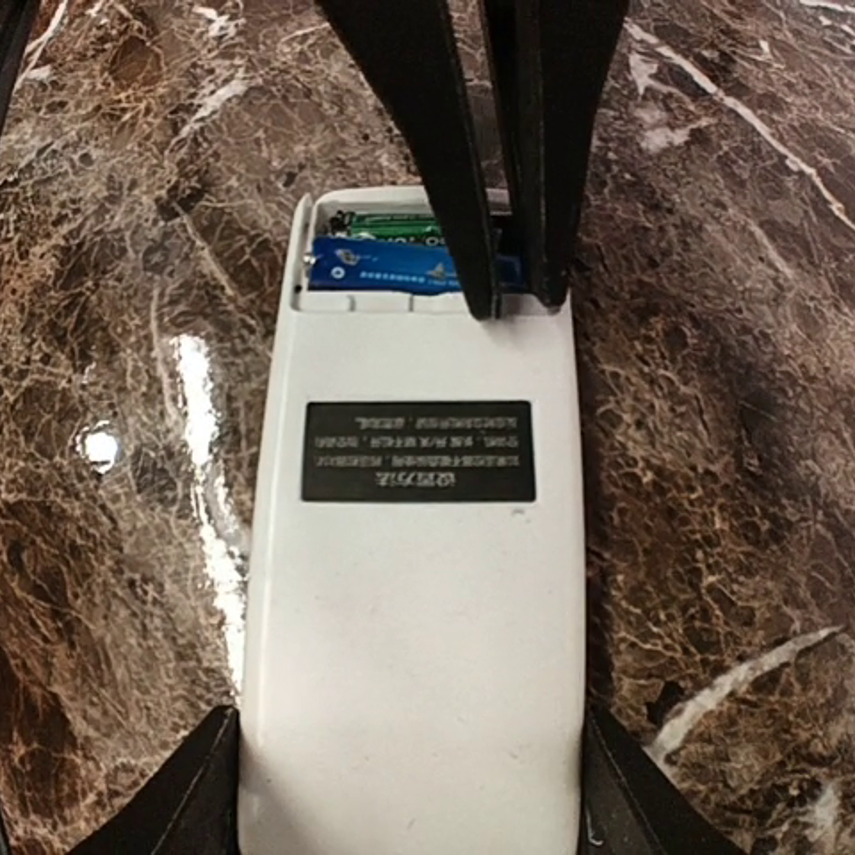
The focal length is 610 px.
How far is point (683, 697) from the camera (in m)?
0.097
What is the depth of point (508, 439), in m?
0.096
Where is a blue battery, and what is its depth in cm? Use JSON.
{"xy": [346, 262], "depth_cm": 11.0}
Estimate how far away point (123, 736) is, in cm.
10.1
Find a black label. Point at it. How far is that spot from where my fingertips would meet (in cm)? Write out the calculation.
Where the fingertips would meet: pixel (409, 738), depth ≈ 9.4 cm
Black label: pixel (462, 449), depth ≈ 9.6 cm
Ahead = object depth - fingertip depth = 9.6 - 9.4 = 0.2 cm
Right of the fingertips ≈ 0.8 cm
Down from the fingertips ≈ -4.9 cm
Total distance = sqrt(ahead^2 + right^2 + down^2) = sqrt(0.2^2 + 0.8^2 + (-4.9)^2) = 5.0 cm
